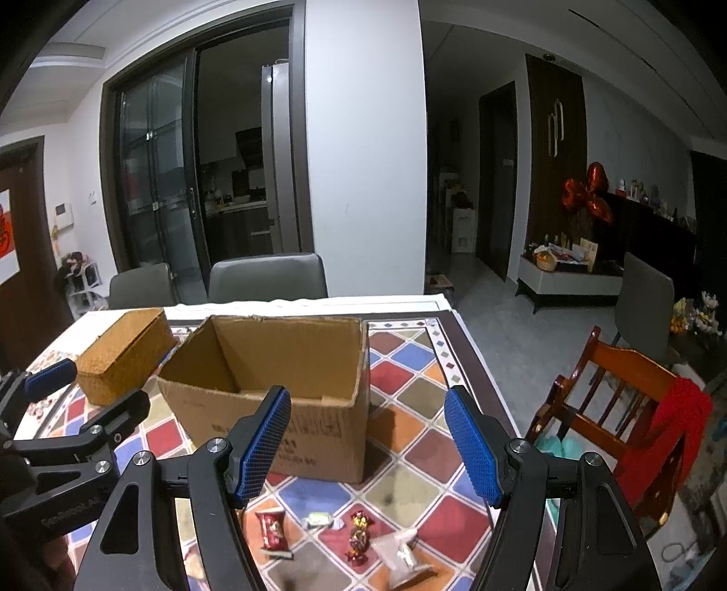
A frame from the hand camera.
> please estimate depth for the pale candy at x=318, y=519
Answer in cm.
about 24 centimetres
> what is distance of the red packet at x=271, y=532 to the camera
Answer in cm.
about 22 centimetres
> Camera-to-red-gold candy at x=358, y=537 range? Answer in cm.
about 22 centimetres
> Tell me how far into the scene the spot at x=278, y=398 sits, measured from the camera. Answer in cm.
about 11 centimetres
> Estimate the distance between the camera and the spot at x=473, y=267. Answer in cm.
about 304 centimetres
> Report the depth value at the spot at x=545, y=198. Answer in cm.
about 192 centimetres
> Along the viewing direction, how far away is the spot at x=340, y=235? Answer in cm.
about 141 centimetres
